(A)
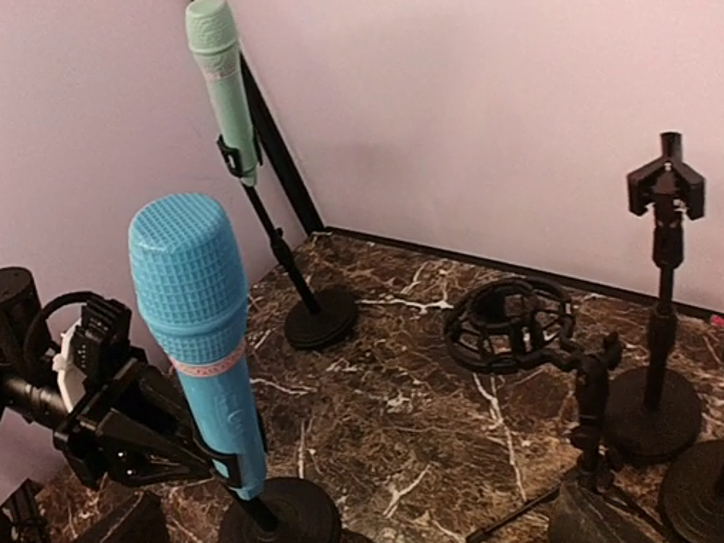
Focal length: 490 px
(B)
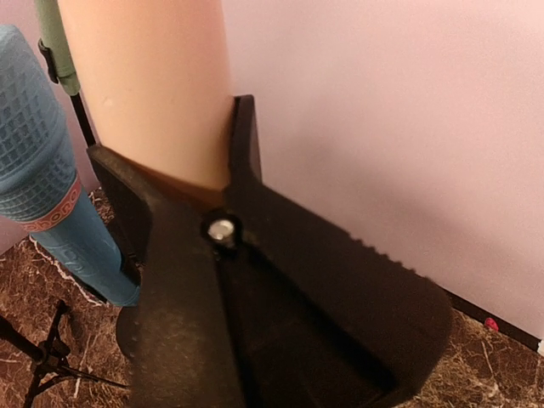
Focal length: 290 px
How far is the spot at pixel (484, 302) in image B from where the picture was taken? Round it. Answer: ~29 cm
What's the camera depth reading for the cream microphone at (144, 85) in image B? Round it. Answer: ~5 cm
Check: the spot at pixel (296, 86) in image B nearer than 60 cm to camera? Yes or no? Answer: Yes
